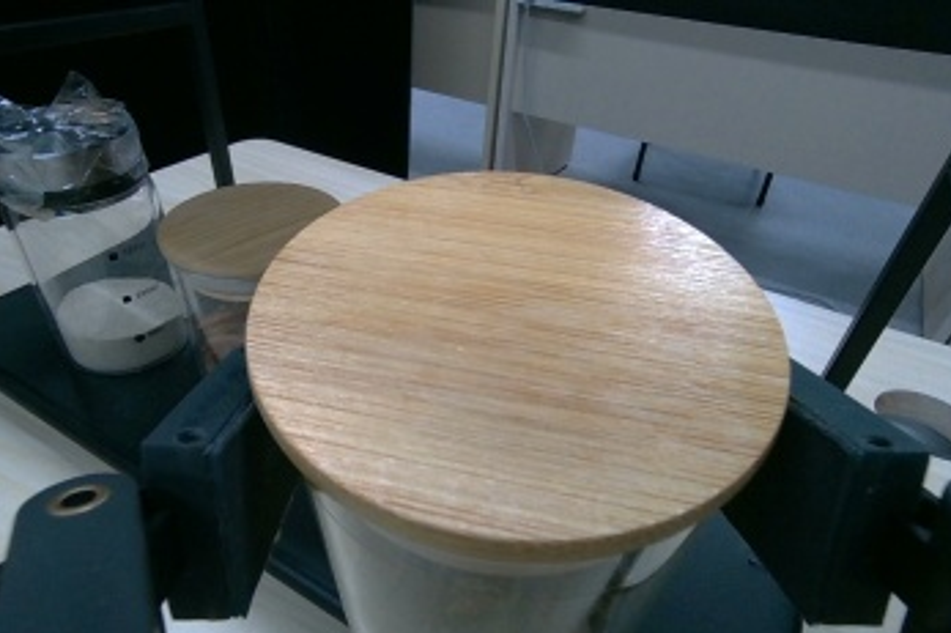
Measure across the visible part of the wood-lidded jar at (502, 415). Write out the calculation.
True size ≈ 5.0 cm
Endpoints: (261, 415), (782, 415)
Apparent size = 782 − 261 = 521 px
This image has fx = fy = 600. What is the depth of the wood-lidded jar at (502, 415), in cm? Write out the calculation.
Distance = focal length × true size / apparent size = 600 × 5.0 / 521 = 5.8 cm
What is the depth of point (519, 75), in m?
1.607
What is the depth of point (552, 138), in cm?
198.4
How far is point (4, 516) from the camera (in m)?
0.227
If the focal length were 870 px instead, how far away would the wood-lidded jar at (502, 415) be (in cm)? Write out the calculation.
Distance = focal length × true size / apparent size = 870 × 5.0 / 521 = 8.3 cm
